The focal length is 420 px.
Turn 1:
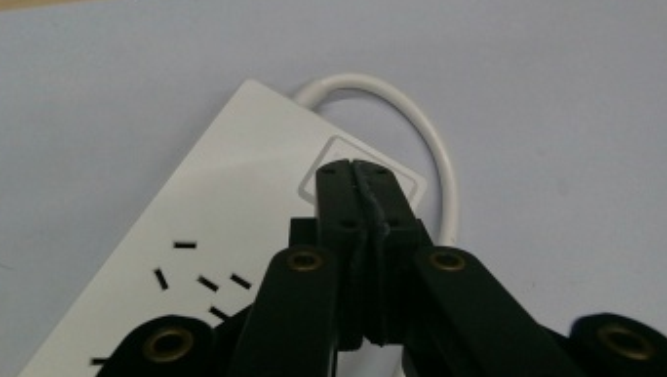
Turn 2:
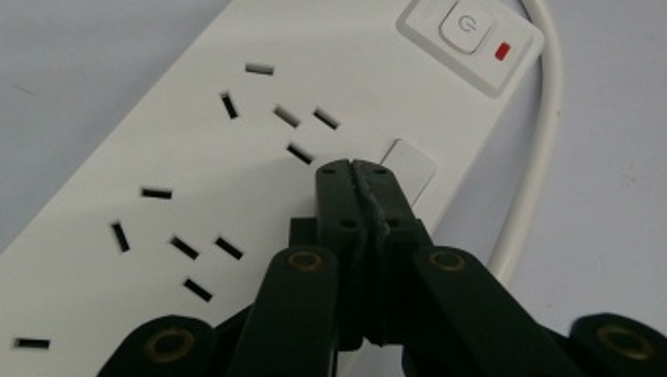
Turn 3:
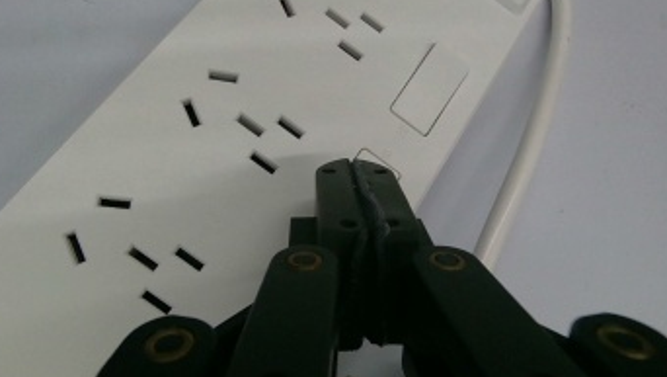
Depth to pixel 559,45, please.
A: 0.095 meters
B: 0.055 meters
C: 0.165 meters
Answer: C
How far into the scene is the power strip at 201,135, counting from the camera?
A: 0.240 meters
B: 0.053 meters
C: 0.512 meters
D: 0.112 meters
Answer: D
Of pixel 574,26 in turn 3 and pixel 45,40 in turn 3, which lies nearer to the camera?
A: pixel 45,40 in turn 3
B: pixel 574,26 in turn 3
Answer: A
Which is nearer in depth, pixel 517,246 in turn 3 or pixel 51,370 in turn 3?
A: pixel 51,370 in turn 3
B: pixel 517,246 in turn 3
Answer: A
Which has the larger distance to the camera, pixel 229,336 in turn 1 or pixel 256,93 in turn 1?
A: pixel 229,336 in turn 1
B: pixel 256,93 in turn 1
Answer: B
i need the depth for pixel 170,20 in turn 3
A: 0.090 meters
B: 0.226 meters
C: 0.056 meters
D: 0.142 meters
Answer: D
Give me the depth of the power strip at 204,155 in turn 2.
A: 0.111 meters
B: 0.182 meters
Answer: A
